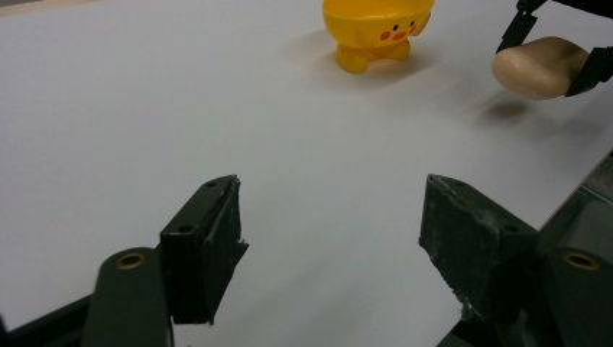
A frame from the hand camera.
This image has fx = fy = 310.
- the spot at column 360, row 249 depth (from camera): 0.19 meters.
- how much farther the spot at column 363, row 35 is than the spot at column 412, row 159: 0.04 meters.
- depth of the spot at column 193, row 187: 0.21 meters.
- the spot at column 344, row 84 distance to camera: 0.31 meters.
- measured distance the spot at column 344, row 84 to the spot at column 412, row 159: 0.11 meters.
